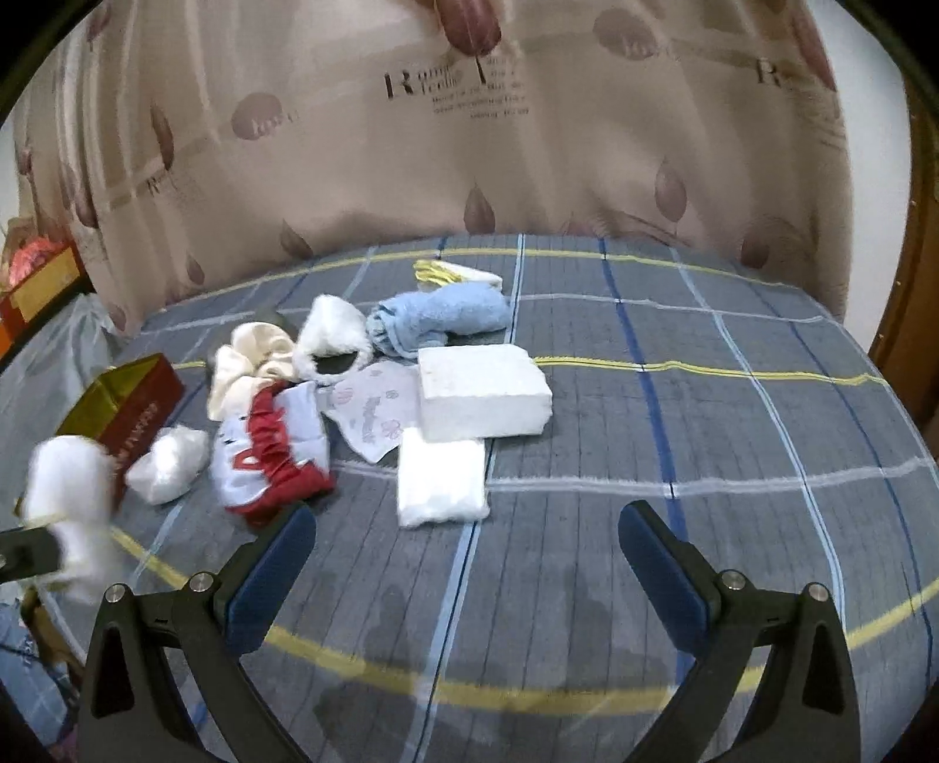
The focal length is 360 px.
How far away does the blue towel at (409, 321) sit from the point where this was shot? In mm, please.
257 millimetres
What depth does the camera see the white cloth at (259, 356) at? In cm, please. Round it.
25 centimetres
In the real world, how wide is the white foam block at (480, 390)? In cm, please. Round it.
7 centimetres
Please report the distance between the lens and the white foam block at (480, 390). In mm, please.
187 millimetres
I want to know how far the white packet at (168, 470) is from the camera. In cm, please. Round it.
18 centimetres
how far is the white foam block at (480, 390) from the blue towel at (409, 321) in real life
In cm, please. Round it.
10 centimetres
